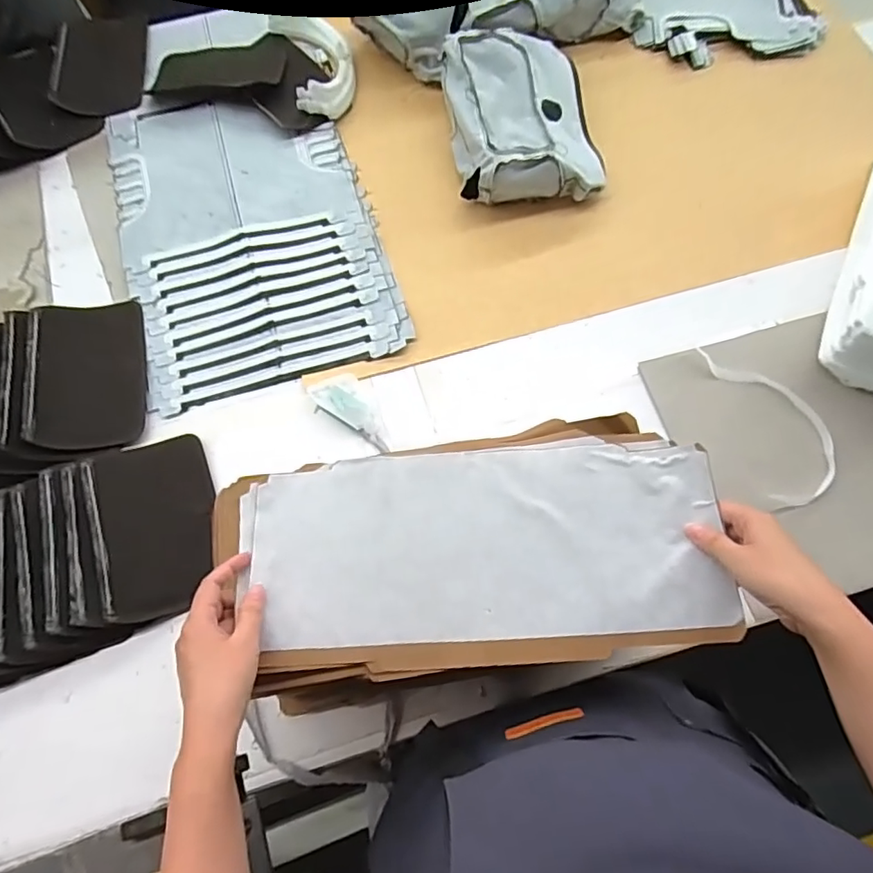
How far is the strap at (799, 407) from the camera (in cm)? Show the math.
Opposite edges: (701, 347), (778, 512)
Physical span ≈ 24.1 cm
Span in pixels = √((778 - 701)² + (512 - 347)²) = 182 px
Focal length ≈ 540 px
Depth = focal length · physical span / span in pixels = 540 · 24.1 / 182 = 71.5 cm
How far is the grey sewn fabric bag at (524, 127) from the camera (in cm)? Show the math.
Opposite edges: (503, 28), (503, 203)
Physical span ≈ 27.2 cm
Span in pixels = 203 - 28 = 175 px
Depth = focal length · physical span / span in pixels = 540 · 27.2 / 175 = 83.9 cm
